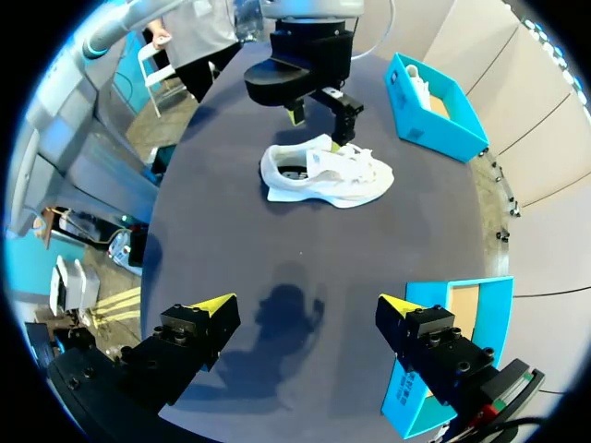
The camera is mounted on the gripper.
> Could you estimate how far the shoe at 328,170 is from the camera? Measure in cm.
31.7
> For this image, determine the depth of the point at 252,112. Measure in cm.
47.6
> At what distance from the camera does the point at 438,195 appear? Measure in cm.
45.6
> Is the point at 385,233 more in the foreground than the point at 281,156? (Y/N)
N
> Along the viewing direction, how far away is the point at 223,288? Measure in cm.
36.5
